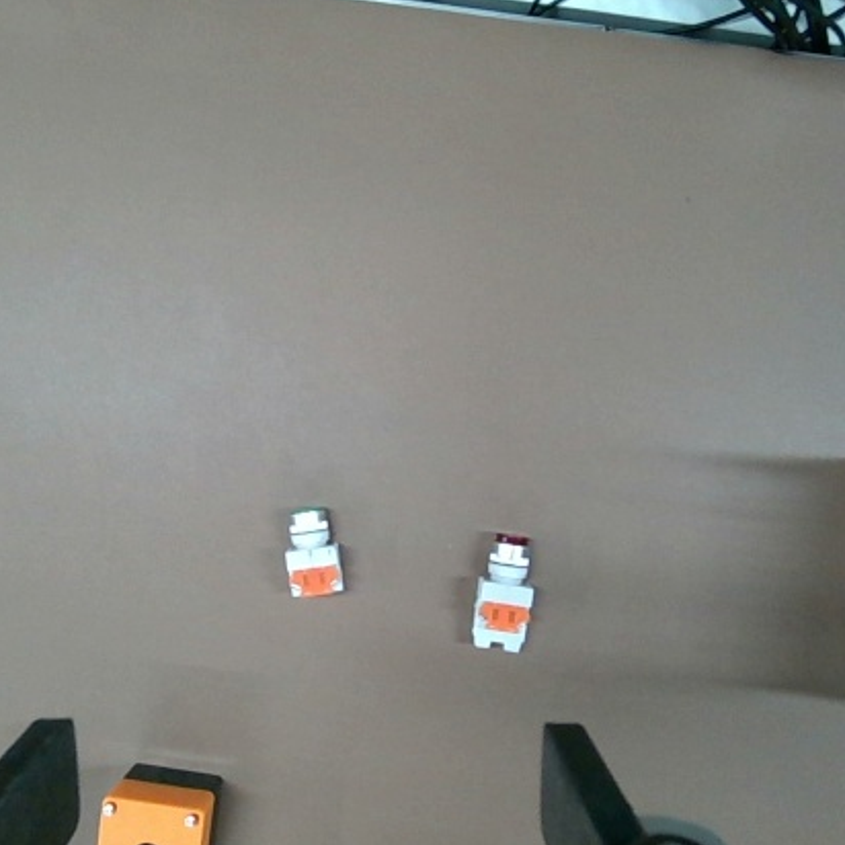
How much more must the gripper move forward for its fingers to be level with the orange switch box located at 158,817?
about 362 millimeters
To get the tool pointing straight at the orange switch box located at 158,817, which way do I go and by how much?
left: 128 millimeters; down: 210 millimeters
